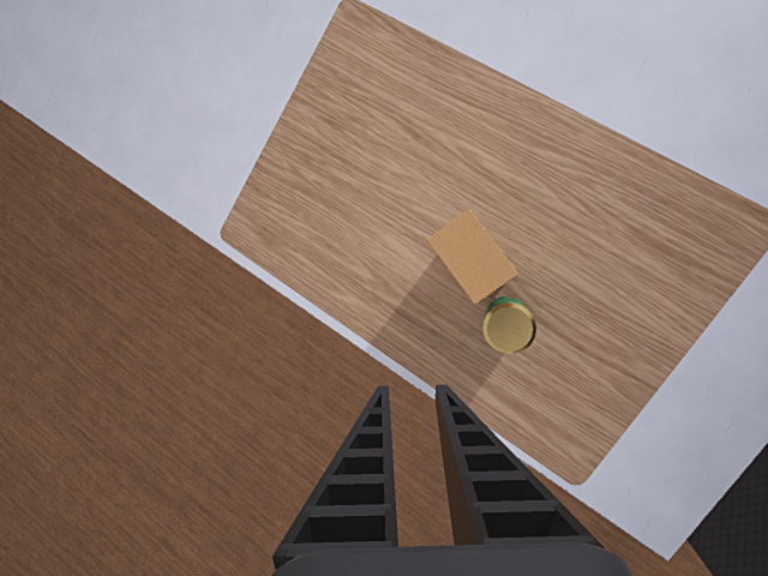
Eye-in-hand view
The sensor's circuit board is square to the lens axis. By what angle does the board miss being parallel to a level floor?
15 degrees

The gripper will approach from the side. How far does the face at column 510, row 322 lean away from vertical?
90 degrees

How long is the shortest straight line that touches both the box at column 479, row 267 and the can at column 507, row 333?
1.4 cm

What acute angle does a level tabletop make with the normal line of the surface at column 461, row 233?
90 degrees

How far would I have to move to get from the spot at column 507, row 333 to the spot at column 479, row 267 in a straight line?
7.4 cm

